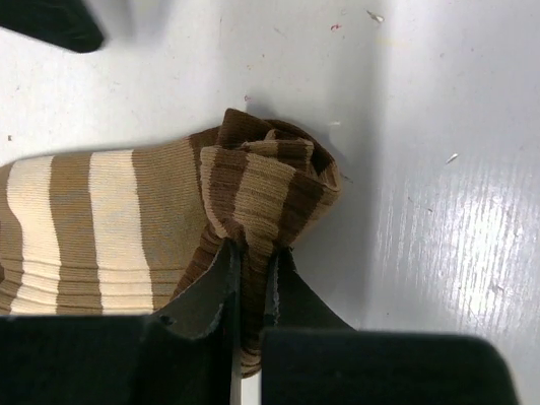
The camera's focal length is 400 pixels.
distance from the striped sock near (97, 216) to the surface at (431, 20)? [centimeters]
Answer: The distance is about 15.5cm.
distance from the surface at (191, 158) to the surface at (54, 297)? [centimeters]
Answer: The distance is about 9.5cm.
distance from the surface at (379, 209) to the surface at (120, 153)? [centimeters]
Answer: The distance is about 11.1cm.
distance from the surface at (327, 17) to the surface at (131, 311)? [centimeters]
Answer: The distance is about 14.7cm.
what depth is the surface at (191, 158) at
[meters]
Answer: The camera is 0.162m from the surface at (191, 158).
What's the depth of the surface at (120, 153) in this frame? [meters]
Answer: 0.172m.
